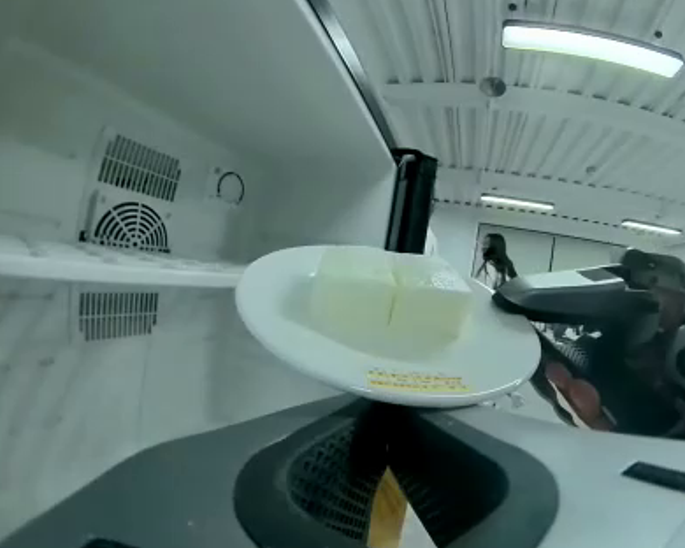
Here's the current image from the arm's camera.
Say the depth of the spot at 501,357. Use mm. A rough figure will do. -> 100
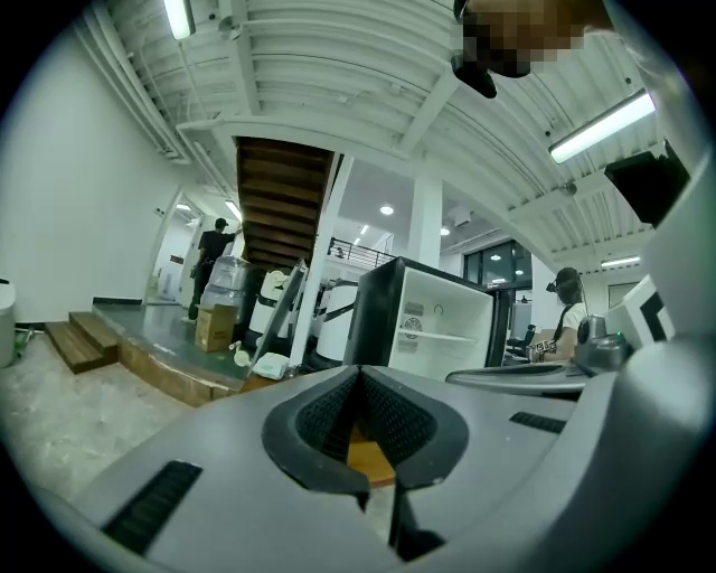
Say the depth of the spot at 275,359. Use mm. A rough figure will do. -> 882
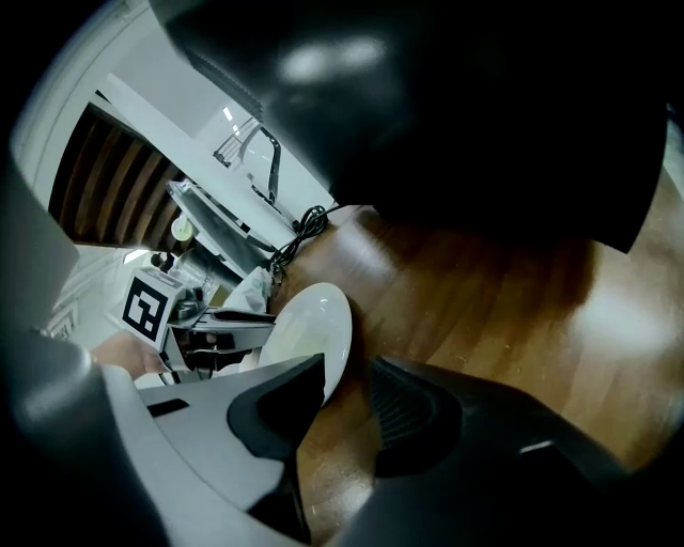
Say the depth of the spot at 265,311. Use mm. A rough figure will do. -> 304
